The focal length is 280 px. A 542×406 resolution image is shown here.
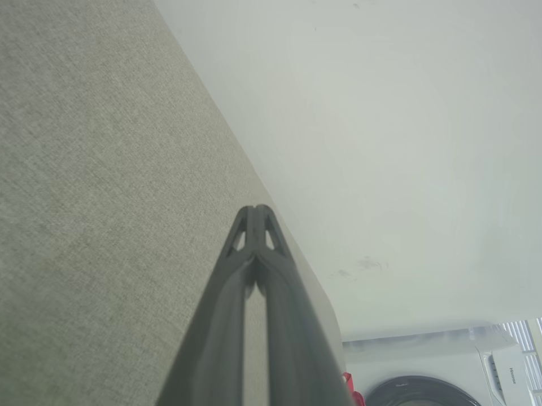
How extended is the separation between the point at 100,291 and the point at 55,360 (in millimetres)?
39

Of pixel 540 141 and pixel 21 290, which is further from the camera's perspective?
pixel 540 141

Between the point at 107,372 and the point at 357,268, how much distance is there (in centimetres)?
87.9

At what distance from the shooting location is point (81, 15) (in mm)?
202

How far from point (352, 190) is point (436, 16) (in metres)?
0.406

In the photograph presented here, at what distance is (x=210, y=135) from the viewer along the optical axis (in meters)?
0.338

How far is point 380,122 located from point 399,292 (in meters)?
0.674

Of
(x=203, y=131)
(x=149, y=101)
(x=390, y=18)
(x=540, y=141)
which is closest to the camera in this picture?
(x=149, y=101)

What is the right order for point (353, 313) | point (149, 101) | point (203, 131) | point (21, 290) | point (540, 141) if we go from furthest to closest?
point (353, 313) → point (540, 141) → point (203, 131) → point (149, 101) → point (21, 290)

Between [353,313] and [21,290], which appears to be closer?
[21,290]

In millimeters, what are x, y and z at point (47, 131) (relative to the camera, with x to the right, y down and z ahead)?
(-130, -42, 154)

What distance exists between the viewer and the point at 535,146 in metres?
0.631

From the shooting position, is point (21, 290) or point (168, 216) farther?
point (168, 216)

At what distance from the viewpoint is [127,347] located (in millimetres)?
167

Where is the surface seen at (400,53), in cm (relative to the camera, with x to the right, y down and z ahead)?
(24.8, -29.0, 52.4)

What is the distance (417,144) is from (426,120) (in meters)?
0.057

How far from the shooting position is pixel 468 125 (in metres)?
0.611

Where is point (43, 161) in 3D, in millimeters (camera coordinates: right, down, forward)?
(-127, -23, 148)

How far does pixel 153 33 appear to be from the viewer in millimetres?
296

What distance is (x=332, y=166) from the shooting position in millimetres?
694

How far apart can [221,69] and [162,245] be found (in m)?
0.471

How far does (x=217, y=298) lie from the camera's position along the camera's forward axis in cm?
6.8

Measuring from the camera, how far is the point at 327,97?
0.586 meters
